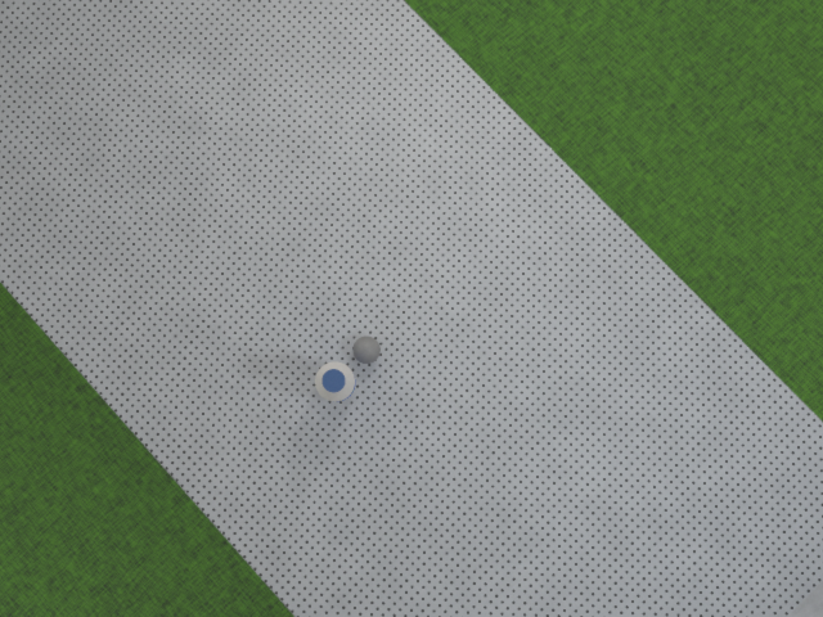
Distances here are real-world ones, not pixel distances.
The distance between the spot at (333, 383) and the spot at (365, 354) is 11.0 centimeters.
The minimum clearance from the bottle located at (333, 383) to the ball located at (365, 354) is 1.6 centimeters.
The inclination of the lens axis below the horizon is 82 degrees.
